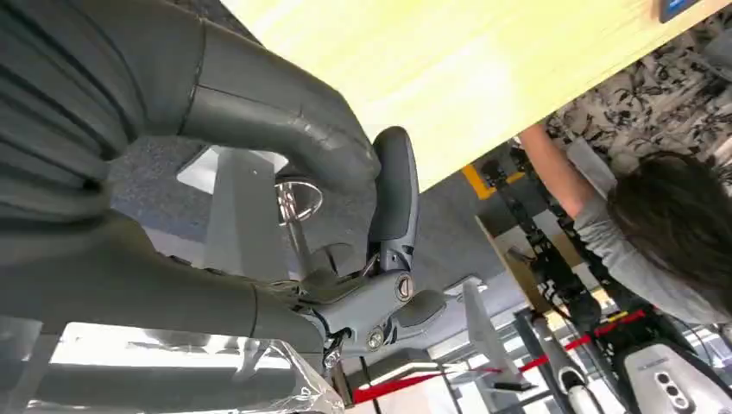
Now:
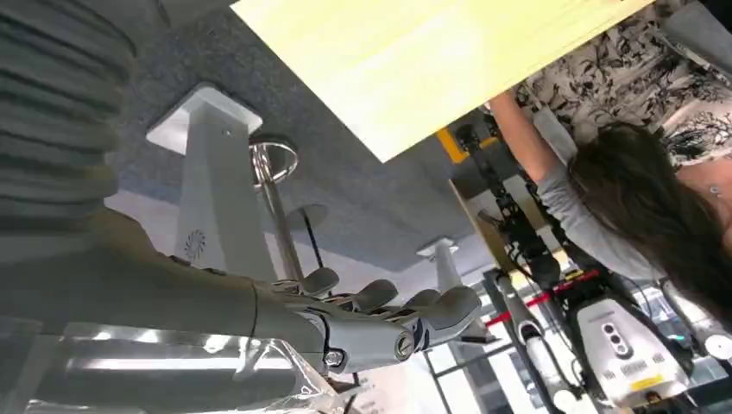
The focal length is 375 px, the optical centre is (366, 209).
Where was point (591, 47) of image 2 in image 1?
[626, 76]
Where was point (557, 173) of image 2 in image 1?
[595, 207]
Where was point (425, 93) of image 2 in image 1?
[456, 125]
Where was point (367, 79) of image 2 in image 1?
[395, 112]
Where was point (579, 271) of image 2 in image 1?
[623, 312]
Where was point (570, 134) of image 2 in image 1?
[607, 165]
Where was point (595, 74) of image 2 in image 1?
[632, 103]
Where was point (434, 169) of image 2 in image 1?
[460, 205]
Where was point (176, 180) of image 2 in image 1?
[203, 219]
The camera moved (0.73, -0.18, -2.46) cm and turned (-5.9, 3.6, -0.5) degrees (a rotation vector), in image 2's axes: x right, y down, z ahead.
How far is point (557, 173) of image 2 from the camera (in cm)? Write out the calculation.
Same point in image 1: (595, 207)
Lens distortion: small
Without the rotation = (595, 207) rotated by (5.9, -3.6, 0.5) degrees = (565, 171)
Disparity in x = 565 - 557 = 8 px, too small to triangulate
Depth ≈ 76.7 cm
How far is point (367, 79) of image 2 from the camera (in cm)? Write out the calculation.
Same point in image 1: (395, 112)
Lens distortion: small
Without the rotation = (395, 112) rotated by (5.9, -3.6, 0.5) degrees = (373, 70)
Disparity in y = 70 - 79 = -9 px, too small to triangulate
Depth ≈ 45.2 cm
